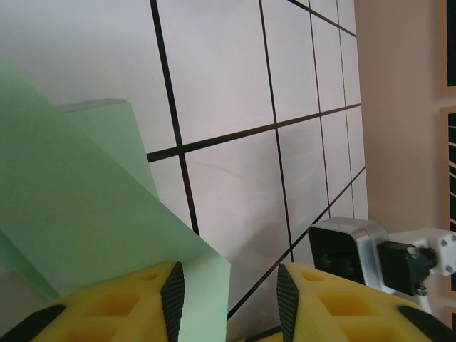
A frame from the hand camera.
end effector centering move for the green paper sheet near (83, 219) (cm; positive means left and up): [4, 2]
